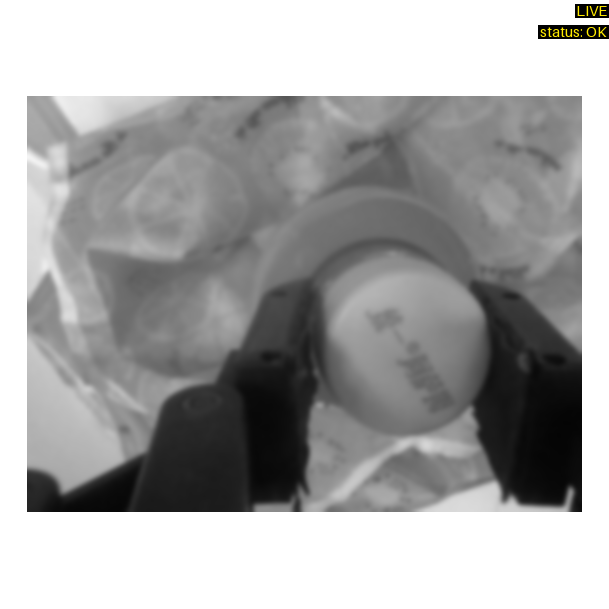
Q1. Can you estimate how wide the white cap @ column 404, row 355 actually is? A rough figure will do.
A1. about 0.03 m

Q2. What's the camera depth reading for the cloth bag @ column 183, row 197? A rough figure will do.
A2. about 0.19 m

